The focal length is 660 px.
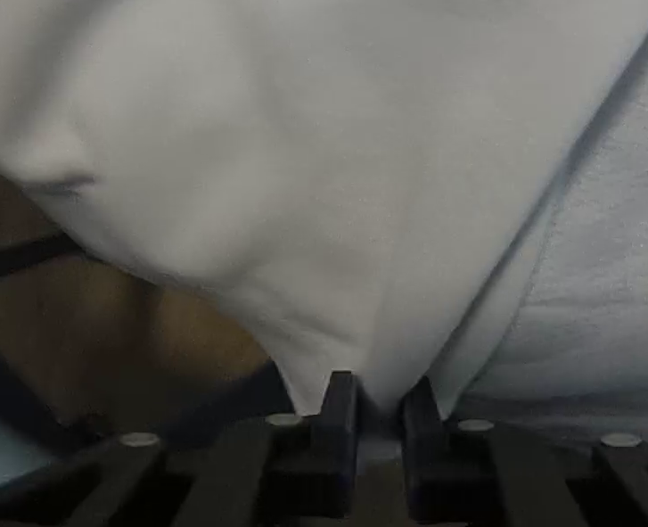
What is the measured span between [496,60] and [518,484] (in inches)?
3.30

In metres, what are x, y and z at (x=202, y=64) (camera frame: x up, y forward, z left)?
(0.047, 0.152, 0.029)

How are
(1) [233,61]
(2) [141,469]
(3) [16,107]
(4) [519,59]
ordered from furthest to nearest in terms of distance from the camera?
(3) [16,107] > (1) [233,61] > (4) [519,59] > (2) [141,469]

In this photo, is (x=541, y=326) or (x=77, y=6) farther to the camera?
(x=77, y=6)

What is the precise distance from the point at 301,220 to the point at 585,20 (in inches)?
2.96

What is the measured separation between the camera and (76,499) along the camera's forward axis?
79mm

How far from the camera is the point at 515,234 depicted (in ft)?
0.407

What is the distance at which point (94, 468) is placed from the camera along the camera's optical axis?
8.3 centimetres

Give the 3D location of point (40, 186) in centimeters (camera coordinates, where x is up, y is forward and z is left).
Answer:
(2.2, 18.9, 8.6)

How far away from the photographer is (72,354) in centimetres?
100.0

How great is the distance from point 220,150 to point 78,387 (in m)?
0.949

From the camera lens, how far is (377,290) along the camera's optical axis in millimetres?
137

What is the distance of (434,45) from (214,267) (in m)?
0.079

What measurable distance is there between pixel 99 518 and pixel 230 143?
0.340ft

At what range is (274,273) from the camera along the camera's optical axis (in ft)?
0.524

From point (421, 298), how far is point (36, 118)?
125mm

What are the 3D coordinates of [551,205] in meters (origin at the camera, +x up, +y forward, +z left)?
(0.011, 0.128, -0.045)

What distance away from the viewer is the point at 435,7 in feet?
0.419

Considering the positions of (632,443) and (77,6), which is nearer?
(632,443)

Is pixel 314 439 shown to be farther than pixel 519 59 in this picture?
No

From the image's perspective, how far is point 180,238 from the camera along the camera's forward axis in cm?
17.2

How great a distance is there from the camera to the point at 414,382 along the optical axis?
0.413ft

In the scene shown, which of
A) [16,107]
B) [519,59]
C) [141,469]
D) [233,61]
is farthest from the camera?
[16,107]
